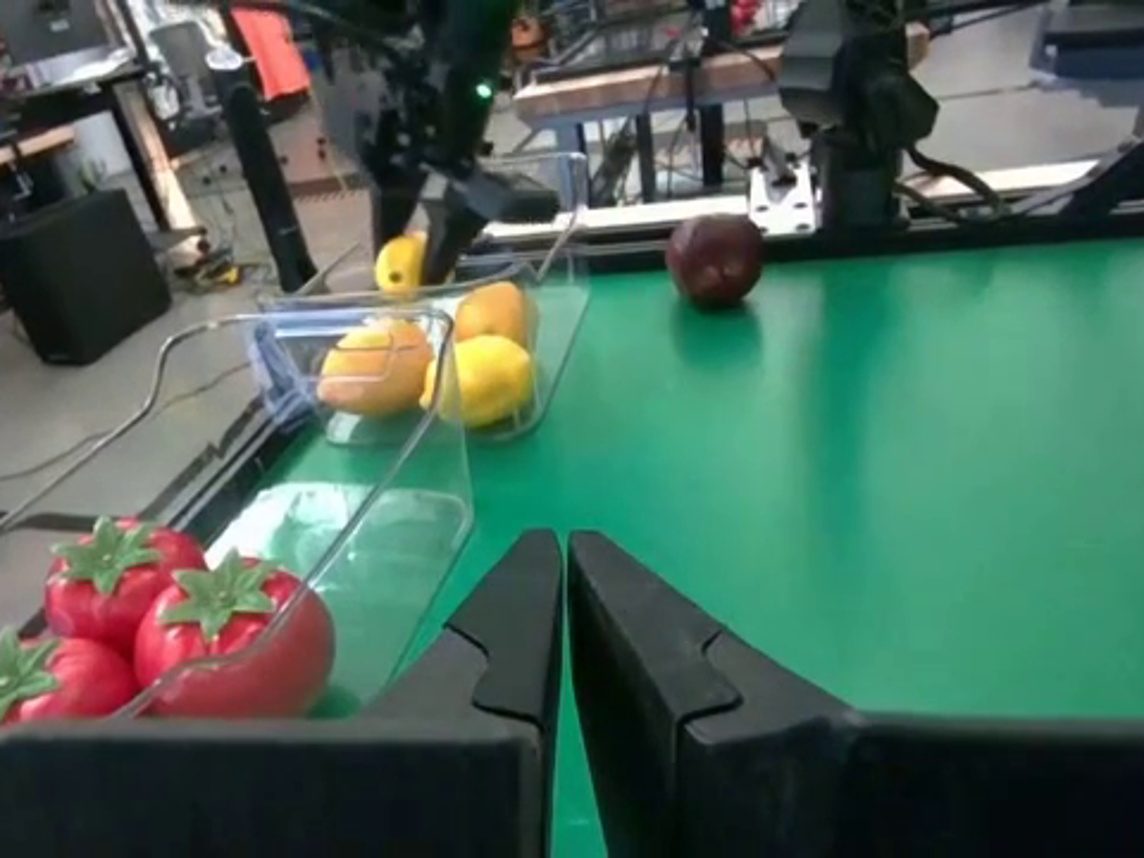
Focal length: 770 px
Seen from the wrist camera, is moving the green-topped red fruit at pixel [241, 616] toward the dark red apple a move to the right or to the left? right
From where the camera sits, is the green-topped red fruit at pixel [241, 616] farther or closer than the dark red apple? closer
If the robot picked up the green-topped red fruit at pixel [241, 616], which way would it have to carry it in the image to reach the dark red apple, down or up? up
width of the dark red apple less than 8 cm? Yes
